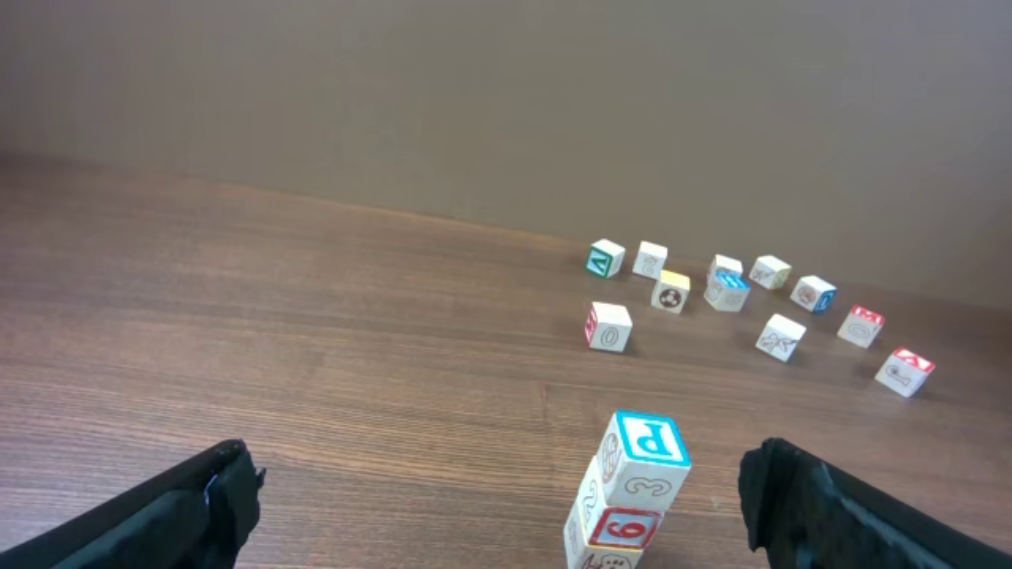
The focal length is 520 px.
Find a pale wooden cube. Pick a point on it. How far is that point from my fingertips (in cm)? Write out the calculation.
Where the fingertips would meet: at (503, 467), depth ≈ 9.5 cm
Pale wooden cube: at (781, 334), depth ≈ 47.2 cm
Forward = object depth - fingertip depth = 47.2 - 9.5 = 37.7 cm
Right of the fingertips ≈ 25.3 cm
Down from the fingertips ≈ 1.1 cm
Distance = sqrt(forward^2 + right^2 + down^2) = sqrt(37.7^2 + 25.3^2 + 1.1^2) = 45.4 cm
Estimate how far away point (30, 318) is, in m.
0.345
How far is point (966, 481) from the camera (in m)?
0.381
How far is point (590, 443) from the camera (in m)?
0.344
